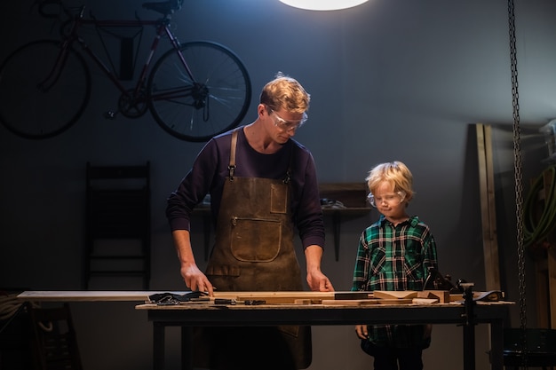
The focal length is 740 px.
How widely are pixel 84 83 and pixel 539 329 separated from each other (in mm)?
3751

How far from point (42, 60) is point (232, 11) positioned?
1.55 m

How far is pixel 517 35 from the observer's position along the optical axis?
5.69 metres

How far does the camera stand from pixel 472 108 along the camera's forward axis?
18.5 ft

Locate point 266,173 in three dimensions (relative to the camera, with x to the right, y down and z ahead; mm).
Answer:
(-50, -52, 3293)

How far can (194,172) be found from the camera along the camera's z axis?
3232mm

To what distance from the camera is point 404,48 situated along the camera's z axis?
568 cm

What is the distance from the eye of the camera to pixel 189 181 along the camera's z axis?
323cm

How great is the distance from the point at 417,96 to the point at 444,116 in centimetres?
26

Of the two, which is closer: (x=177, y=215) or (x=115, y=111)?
(x=177, y=215)

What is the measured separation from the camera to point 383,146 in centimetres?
561

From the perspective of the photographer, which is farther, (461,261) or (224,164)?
(461,261)

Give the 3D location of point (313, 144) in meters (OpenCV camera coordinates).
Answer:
(0.27, -0.31, 5.62)

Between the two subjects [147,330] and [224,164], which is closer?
[224,164]

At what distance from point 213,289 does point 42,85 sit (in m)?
3.38

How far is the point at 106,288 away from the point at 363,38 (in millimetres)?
2738

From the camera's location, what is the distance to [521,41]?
5.68 metres

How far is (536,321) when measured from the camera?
5391mm

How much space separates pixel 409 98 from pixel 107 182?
7.87 ft

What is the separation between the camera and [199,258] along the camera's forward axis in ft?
18.2

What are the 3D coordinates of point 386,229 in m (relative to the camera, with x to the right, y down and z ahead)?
(0.53, 0.22, 3.58)
